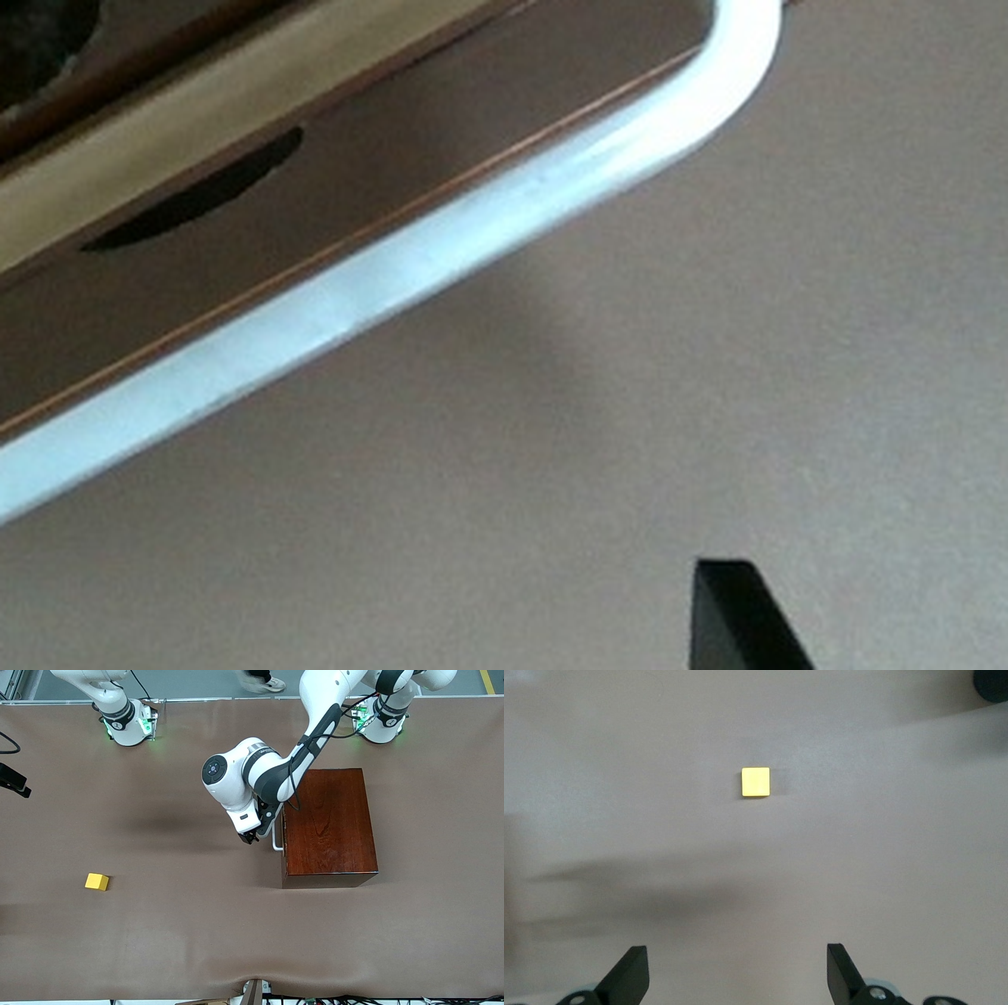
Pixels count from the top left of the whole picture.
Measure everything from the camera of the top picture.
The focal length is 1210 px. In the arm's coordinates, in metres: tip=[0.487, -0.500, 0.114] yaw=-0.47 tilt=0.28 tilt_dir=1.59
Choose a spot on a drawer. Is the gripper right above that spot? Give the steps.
Drawer: pixel (187, 156)
Where the gripper would land: (444, 511)
Offset right in the image ≈ -0.013 m
Offset up in the image ≈ 0.062 m
Image right, in the arm's axes = (cos(yaw), sin(yaw)) = (cos(-0.47), sin(-0.47)) = (0.892, -0.453)
Image up, in the arm's axes = (-sin(yaw), cos(yaw)) = (0.453, 0.892)
Move = offset right × image right + offset up × image up = -0.013 × (0.892, -0.453) + 0.062 × (0.453, 0.892) = (0.016, 0.061) m
Target = tip + move = (0.487, -0.500) + (0.016, 0.061) = (0.503, -0.439) m
Distance to move = √(0.016² + 0.061²) = 0.063 m
Lined up (within 0.02 m)? 0.063 ≥ 0.02, so no
